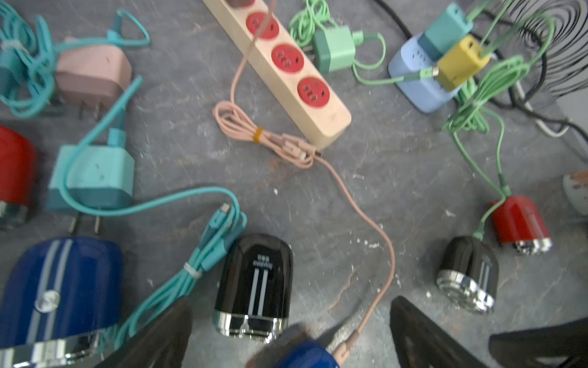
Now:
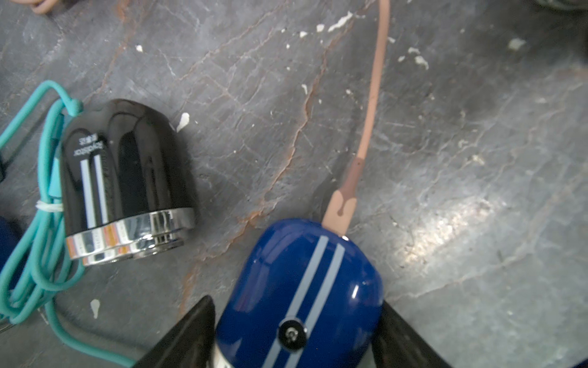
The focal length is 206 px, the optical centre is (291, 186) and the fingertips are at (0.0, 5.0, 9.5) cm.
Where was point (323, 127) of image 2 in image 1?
[355, 292]
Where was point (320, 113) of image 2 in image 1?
[356, 284]
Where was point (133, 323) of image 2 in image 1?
out of view
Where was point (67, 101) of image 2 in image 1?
[239, 212]
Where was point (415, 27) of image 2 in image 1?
[400, 266]
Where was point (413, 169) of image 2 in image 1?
[386, 334]
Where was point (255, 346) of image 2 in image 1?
out of view
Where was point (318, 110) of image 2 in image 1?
[355, 282]
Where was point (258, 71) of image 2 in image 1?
[334, 246]
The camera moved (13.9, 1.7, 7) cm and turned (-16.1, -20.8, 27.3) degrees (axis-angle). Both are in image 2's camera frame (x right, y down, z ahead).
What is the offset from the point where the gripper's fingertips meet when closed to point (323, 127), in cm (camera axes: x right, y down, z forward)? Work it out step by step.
In image 1: (355, 292)
Lens distortion: small
With the camera's turn undone = (355, 292) rotated by (16.1, 20.8, -27.3) degrees = (477, 179)
Disparity in x = 477 - 323 = 154 px
Pixels from centre = 477 - 291 = 186 px
Depth = (focal length * move right - pixels from centre * move ahead) / disparity = (206 * 13.9 - 186 * 7) / 154 = (2863.4 - 1302) / 154 = 1561.4 / 154 = 10.1 cm
Right of the camera ≈ 1.6 cm
Down from the camera ≈ -2.7 cm
Offset = (right, down, depth) - fingertips = (1.6, -2.7, 10.1) - (0.0, 5.0, 9.5) = (1.6, -7.7, 0.6) cm
Would the fingertips close on that exact spot? no
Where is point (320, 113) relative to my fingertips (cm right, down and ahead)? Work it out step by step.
In image 1: (356, 284)
Lens distortion: small
With the camera's turn undone = (356, 284) rotated by (16.1, 20.8, -27.3) degrees = (476, 171)
Disparity in x = 476 - 320 = 156 px
Pixels from centre = 476 - 291 = 185 px
Depth = (focal length * move right - pixels from centre * move ahead) / disparity = (206 * 13.9 - 185 * 7) / 156 = (2863.4 - 1295) / 156 = 1568.4 / 156 = 10.1 cm
Right of the camera ≈ 1.4 cm
Down from the camera ≈ -3.3 cm
Offset = (right, down, depth) - fingertips = (1.4, -3.3, 10.1) - (0.0, 5.0, 9.5) = (1.4, -8.3, 0.6) cm
Would the fingertips close on that exact spot? no
